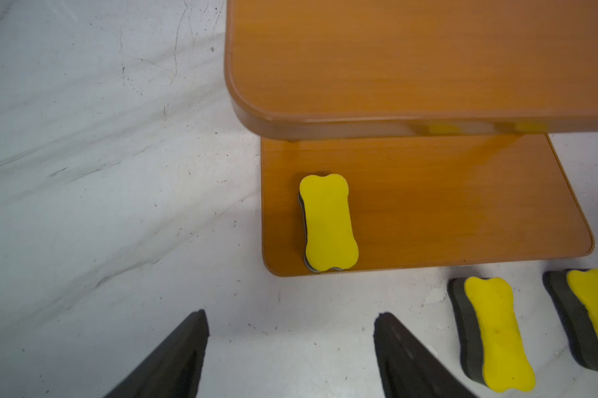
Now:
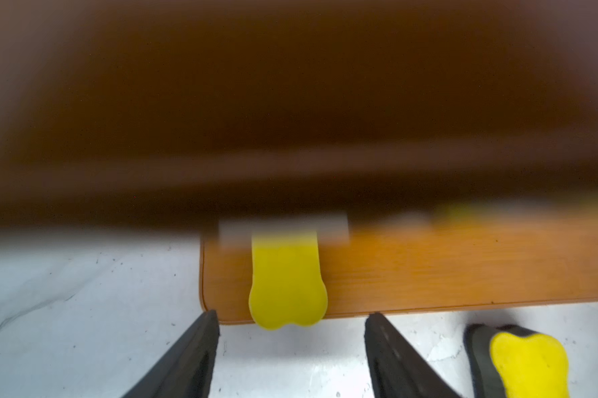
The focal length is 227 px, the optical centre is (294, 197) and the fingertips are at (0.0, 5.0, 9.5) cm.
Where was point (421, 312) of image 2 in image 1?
[418, 268]
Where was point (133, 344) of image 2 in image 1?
[208, 295]
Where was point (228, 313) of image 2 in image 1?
[283, 268]
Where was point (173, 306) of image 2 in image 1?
[238, 267]
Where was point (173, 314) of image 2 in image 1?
[238, 272]
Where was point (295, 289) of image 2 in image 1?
[336, 246]
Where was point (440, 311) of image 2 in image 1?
[430, 267]
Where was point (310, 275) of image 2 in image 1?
[345, 235]
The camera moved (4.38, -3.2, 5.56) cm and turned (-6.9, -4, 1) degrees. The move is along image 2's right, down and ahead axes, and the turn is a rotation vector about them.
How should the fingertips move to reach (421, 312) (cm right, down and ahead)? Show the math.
Same point in image 1: (418, 268)
Lens distortion: small
With the camera's turn undone = (418, 268) rotated by (6.9, 4, -1) degrees = (436, 239)
Disparity in y = 239 - 312 = -73 px
Pixels from centre = 239 - 197 = 42 px
Depth = (focal length * move down - pixels from centre * move ahead) / disparity = (227 * (-3.2) - 42 * 5.56) / (-73) = (-726.4 - 233.52) / (-73) = -959.92 / (-73) = 13.1 cm
Right of the camera ≈ 7.3 cm
Down from the camera ≈ 6.3 cm
From the fingertips = (right, down, depth) - fingertips = (7.3, 6.3, 13.1) - (0.0, 5.0, 9.5) = (7.3, 1.3, 3.6) cm
Would the fingertips close on that exact spot? no
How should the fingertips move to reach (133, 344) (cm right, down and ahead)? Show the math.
Same point in image 1: (208, 295)
Lens distortion: small
With the camera's turn undone = (208, 295) rotated by (6.9, 4, -1) degrees = (230, 263)
Disparity in x = 230 - 133 = 97 px
Pixels from centre = 230 - 294 = -64 px
Depth = (focal length * move right - pixels from centre * move ahead) / disparity = (227 * 4.38 - (-64) * 5.56) / 97 = (994.26 - (-355.84)) / 97 = 1350.1 / 97 = 13.9 cm
Right of the camera ≈ -9.9 cm
Down from the camera ≈ 8.5 cm
From the fingertips = (right, down, depth) - fingertips = (-9.9, 8.5, 13.9) - (0.0, 5.0, 9.5) = (-9.9, 3.5, 4.4) cm
Would the fingertips close on that exact spot? no
